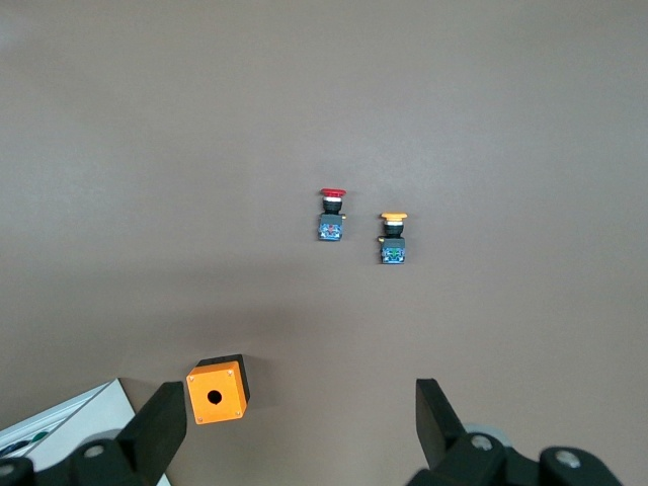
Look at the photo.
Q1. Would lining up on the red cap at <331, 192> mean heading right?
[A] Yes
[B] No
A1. A

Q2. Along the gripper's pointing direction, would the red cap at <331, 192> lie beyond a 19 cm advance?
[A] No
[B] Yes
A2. B

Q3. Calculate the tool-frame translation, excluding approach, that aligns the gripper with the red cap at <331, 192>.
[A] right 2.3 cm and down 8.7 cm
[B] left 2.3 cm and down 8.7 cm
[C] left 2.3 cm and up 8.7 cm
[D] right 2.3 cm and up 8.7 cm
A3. D

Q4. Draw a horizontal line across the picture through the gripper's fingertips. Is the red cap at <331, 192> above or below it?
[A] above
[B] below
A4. A

